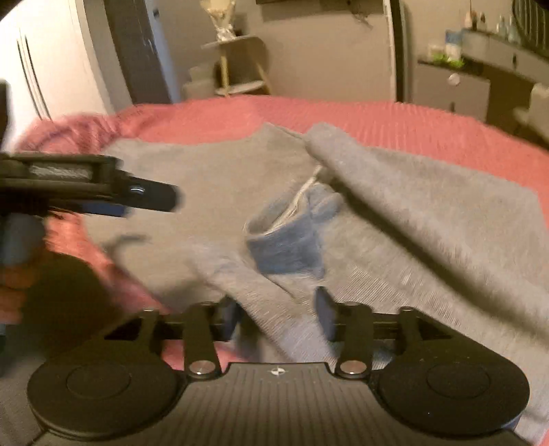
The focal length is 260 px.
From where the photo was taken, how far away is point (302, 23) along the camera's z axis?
4.685 feet

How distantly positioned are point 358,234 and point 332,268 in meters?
0.051

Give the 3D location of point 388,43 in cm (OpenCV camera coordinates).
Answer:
(73.6, -130.6, 126.3)

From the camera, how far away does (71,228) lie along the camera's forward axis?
298 millimetres

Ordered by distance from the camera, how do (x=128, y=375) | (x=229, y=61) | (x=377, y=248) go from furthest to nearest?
(x=229, y=61)
(x=377, y=248)
(x=128, y=375)

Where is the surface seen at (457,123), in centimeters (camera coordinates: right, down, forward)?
(34.3, -21.6, 37.3)

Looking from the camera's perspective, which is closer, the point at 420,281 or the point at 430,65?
the point at 420,281

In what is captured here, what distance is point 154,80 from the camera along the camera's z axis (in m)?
2.353

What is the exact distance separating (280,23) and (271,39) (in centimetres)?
16.5

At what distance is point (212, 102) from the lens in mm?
658

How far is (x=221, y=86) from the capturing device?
192.5 centimetres

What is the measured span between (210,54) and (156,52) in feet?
2.649

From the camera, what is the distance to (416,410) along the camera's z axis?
4.0cm

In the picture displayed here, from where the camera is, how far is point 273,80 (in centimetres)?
187.2

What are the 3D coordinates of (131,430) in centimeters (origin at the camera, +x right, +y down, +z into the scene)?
(-3.1, 4.0, 3.5)

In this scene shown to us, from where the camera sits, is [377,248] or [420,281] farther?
[377,248]

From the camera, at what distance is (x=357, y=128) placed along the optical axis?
0.390 metres

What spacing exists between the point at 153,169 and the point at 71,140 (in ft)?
1.040

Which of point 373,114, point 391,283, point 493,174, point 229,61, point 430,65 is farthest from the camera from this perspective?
point 229,61

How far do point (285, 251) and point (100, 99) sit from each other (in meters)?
2.065

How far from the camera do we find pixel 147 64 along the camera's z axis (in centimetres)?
222.7

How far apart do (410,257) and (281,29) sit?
211.6 centimetres
